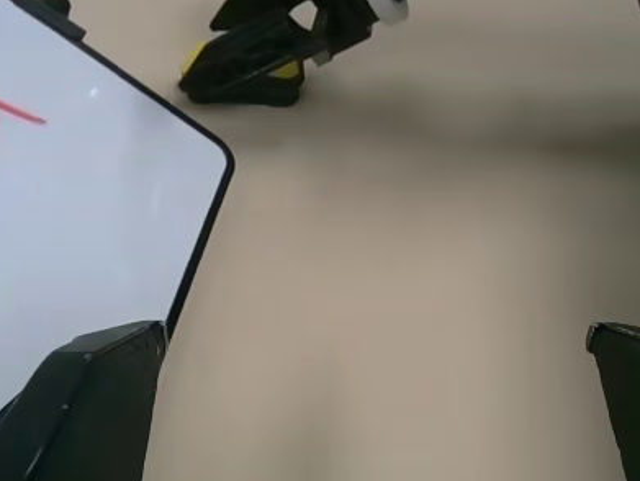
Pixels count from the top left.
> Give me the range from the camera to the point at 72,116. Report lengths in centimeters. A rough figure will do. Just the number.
26
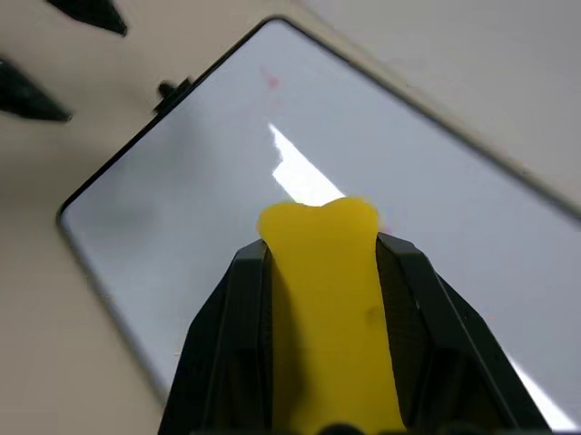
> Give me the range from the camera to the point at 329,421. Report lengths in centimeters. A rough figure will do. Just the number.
8
